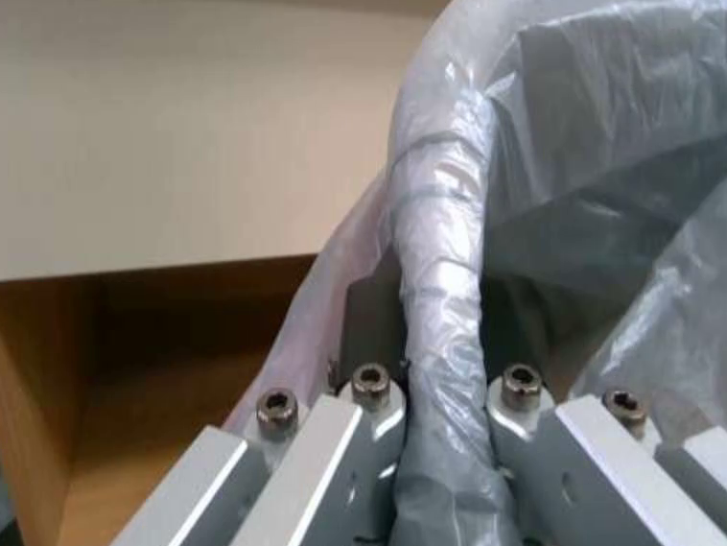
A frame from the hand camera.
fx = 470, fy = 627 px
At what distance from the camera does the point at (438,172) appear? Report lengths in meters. 0.109 m
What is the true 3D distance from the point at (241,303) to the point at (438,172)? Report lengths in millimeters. 595 mm
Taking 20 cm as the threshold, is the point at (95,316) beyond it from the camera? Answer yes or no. yes
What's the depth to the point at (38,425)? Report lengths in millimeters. 371 mm
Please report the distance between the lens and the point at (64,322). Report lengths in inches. 17.6 in
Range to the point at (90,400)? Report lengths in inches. 20.3 in
